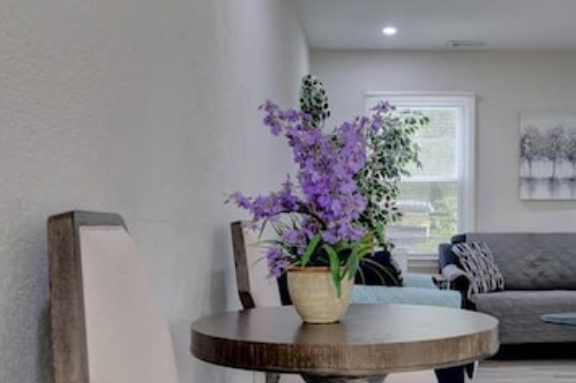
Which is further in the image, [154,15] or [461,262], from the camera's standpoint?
[461,262]

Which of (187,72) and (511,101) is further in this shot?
(511,101)

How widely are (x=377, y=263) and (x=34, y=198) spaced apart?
3.02 metres

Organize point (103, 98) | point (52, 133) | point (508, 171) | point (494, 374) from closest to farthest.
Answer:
point (52, 133)
point (103, 98)
point (494, 374)
point (508, 171)

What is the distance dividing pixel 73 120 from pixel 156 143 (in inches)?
18.6

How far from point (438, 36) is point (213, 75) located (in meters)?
4.20

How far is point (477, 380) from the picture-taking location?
14.0 feet

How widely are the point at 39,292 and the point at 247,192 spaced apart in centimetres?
204

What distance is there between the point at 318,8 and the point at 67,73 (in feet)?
14.5

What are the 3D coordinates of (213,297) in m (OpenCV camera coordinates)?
(-0.25, 0.35, 2.17)

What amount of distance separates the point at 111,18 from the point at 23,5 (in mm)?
353

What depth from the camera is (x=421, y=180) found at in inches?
251

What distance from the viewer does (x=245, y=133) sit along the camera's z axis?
2926 mm

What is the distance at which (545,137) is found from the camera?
628cm

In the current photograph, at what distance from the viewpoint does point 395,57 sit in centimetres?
650

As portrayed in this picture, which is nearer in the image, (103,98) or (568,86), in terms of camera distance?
(103,98)

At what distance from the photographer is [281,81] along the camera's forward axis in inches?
169

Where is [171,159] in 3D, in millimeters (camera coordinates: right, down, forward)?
(-292, -77, 1687)

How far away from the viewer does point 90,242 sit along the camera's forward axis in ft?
3.02

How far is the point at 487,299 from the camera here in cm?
500

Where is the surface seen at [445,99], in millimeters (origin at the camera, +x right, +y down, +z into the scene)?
(1536, -886, 6417)

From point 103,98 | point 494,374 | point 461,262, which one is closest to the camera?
point 103,98

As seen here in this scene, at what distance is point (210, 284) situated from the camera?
84.0 inches
